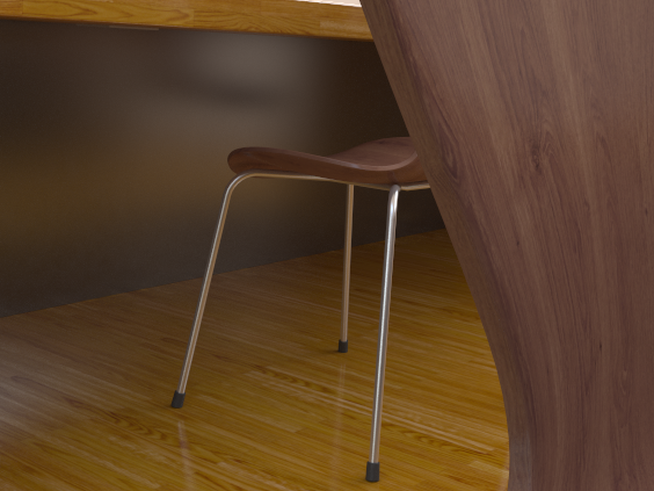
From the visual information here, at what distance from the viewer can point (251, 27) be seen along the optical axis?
4.30 feet

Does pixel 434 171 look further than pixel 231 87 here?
No

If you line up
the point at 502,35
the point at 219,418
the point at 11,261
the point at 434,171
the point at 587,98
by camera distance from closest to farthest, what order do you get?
the point at 434,171
the point at 502,35
the point at 587,98
the point at 219,418
the point at 11,261

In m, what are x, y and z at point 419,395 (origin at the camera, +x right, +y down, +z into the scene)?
(0.15, 0.24, 1.66)

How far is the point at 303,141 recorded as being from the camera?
2576mm

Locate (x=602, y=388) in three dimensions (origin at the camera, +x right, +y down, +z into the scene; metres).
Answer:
(0.10, 0.05, 0.37)

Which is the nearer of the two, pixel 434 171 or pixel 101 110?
pixel 434 171

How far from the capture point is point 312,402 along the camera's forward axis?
1604mm

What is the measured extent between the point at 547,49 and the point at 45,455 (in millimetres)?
1151

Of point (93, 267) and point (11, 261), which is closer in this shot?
point (11, 261)

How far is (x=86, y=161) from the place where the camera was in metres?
2.05

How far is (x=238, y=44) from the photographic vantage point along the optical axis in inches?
91.9

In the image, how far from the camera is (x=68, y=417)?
149cm

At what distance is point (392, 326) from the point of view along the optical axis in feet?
6.73

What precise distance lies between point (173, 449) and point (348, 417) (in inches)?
11.1

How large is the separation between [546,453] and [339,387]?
1352 millimetres

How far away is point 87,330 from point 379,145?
0.65 metres

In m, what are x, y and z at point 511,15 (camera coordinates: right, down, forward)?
(0.06, -0.07, 0.32)

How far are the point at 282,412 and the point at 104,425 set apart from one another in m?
0.26

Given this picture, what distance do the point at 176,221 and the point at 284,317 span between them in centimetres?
38

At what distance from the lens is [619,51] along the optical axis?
0.40 meters

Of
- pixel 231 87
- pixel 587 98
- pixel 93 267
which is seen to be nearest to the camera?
pixel 587 98

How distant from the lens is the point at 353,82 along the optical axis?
8.86 feet
